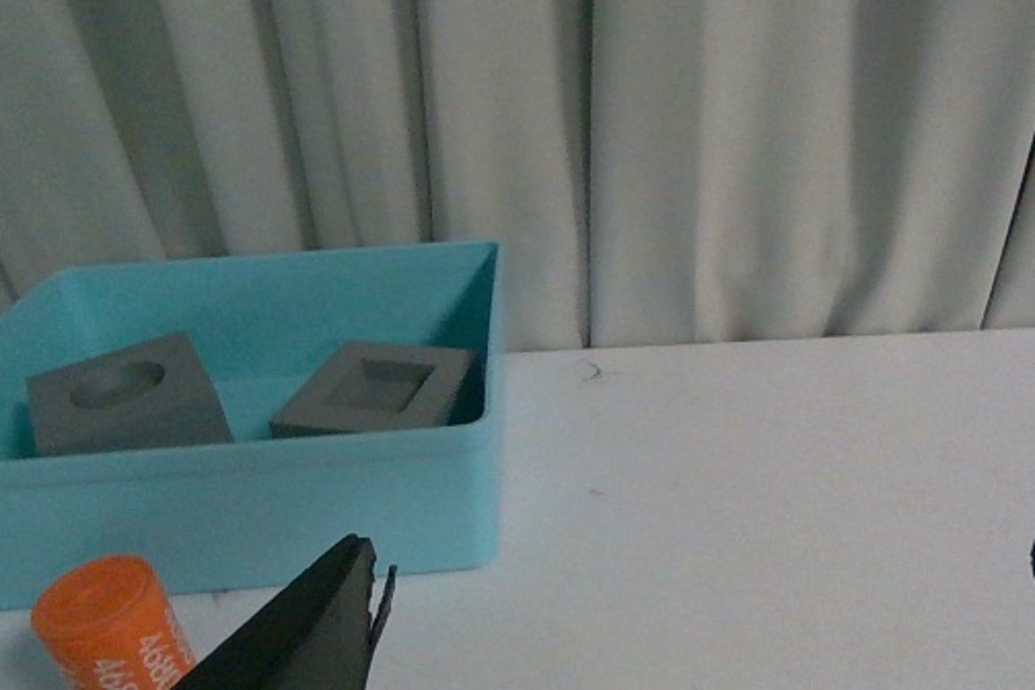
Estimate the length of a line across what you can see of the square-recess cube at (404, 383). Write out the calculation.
Actual size ≈ 9.2 cm
Endpoints: (299, 391), (463, 380)
Apparent size = √((463 - 299)² + (391 - 380)²) = 164 px
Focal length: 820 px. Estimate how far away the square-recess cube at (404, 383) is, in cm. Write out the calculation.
Depth = focal length × actual size / apparent size = 820 × 9.2 / 164 = 46.0 cm
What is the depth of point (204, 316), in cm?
60.0
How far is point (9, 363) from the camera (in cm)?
50.5
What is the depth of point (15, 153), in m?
0.541
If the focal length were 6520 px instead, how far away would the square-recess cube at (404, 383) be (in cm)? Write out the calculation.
Depth = focal length × actual size / apparent size = 6520 × 9.2 / 164 = 365.8 cm
